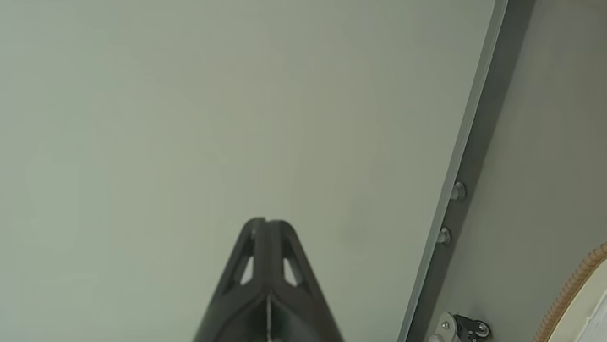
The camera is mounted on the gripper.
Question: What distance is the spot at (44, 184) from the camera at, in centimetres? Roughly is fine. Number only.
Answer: 61

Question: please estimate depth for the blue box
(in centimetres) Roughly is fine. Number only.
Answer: Not in this picture.

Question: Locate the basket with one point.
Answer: (559, 317)

